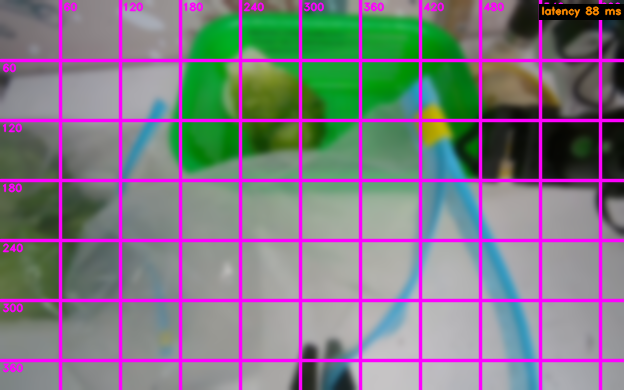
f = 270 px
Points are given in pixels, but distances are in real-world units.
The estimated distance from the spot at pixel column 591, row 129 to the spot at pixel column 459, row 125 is sixteen centimetres.
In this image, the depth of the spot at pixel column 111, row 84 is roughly forty-six centimetres.
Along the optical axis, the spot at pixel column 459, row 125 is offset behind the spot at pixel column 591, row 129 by fifteen centimetres.
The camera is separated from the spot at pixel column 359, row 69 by forty-five centimetres.
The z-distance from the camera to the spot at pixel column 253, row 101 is thirty-three centimetres.
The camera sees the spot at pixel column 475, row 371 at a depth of twenty-nine centimetres.
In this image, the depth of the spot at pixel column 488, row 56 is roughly forty-seven centimetres.
